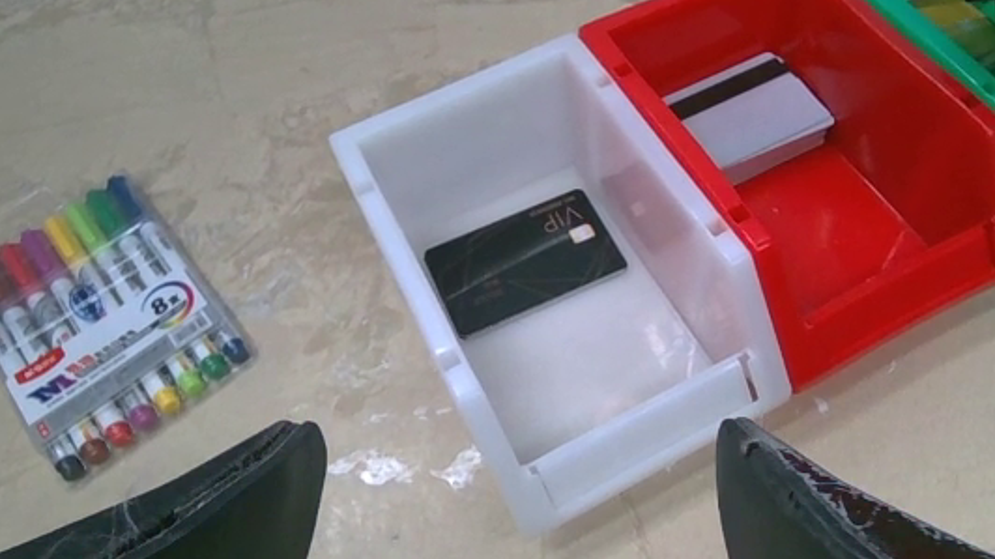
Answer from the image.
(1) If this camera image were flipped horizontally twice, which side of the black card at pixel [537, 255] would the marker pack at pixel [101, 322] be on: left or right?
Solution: left
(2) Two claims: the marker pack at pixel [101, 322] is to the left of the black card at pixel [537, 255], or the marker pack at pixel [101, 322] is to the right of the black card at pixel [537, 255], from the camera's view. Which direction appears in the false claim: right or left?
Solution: right
